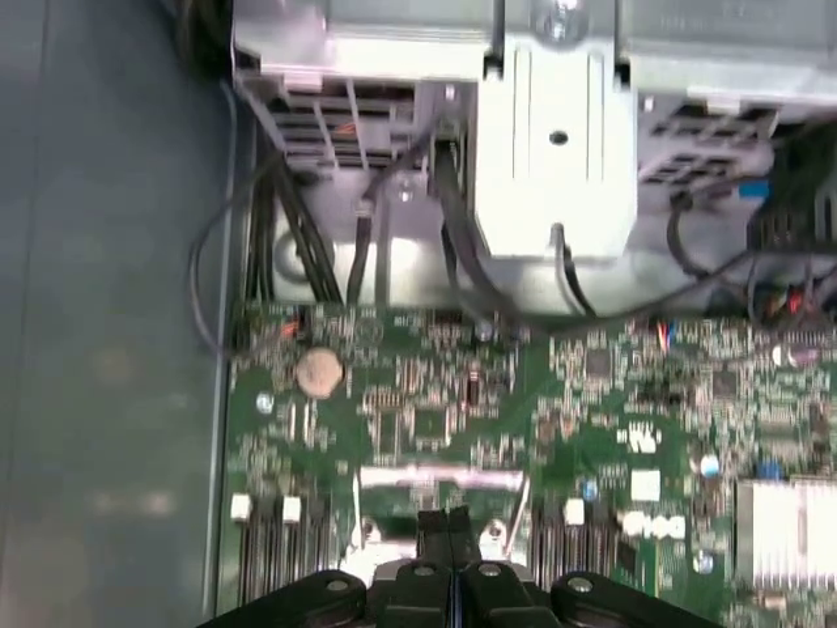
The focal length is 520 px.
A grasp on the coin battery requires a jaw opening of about 22 mm.
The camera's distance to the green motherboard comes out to 228 mm.
